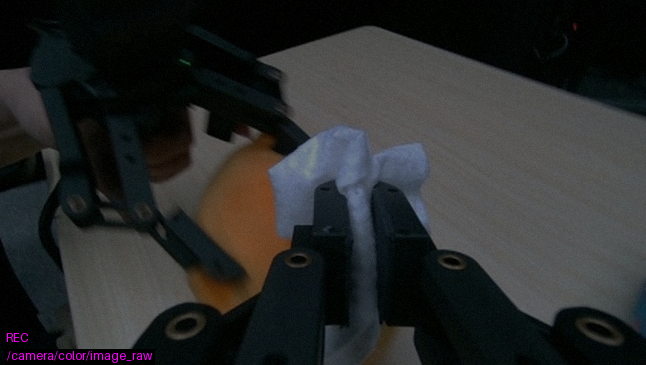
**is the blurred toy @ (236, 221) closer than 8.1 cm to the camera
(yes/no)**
no

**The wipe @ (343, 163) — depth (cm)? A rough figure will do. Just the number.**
10

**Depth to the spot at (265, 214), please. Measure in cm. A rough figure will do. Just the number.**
12

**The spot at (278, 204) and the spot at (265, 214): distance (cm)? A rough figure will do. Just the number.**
2

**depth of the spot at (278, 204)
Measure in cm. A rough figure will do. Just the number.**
10

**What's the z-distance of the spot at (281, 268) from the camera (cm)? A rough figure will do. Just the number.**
6

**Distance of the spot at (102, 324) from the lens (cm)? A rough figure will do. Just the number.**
23

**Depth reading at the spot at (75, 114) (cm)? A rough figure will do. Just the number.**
15

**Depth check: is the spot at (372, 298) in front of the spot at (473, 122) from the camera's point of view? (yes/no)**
yes

